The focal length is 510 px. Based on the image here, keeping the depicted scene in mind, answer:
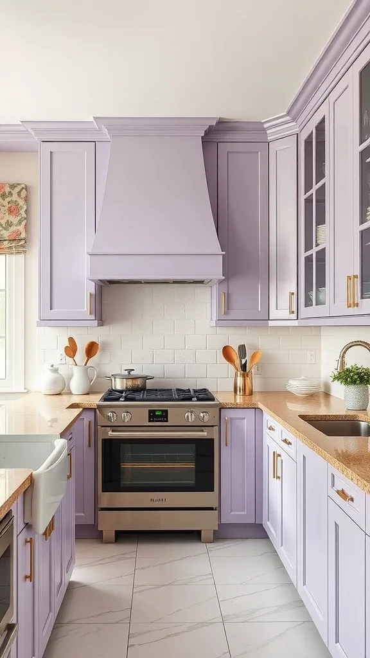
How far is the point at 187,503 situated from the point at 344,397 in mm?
1205

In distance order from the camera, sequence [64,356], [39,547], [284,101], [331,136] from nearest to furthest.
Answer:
[39,547]
[331,136]
[284,101]
[64,356]

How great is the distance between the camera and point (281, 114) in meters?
3.31

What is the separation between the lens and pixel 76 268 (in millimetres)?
3521

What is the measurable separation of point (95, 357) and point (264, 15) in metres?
2.48

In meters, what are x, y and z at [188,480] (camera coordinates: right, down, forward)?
(0.02, 0.97, 3.28)

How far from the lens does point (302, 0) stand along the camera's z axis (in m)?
2.12

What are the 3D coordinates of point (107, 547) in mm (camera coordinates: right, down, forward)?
(-487, 1372, 3217)

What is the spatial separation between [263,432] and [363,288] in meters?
1.41

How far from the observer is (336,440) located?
2.15 meters

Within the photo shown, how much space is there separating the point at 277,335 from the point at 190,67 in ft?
6.51

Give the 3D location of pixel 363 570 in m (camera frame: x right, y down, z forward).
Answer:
(0.55, 0.74, 1.57)

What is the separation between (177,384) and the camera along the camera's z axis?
3875 mm

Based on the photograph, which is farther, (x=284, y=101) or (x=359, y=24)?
(x=284, y=101)

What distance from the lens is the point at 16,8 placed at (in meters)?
2.17

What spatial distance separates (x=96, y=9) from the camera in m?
2.18

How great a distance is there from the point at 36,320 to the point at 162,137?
1594 millimetres

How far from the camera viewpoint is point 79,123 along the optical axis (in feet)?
11.2

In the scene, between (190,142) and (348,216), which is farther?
(190,142)

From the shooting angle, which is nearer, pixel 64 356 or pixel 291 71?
pixel 291 71

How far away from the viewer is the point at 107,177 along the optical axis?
11.2 ft

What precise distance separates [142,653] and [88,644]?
0.24 meters

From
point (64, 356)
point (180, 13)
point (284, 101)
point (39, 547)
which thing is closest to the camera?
point (39, 547)
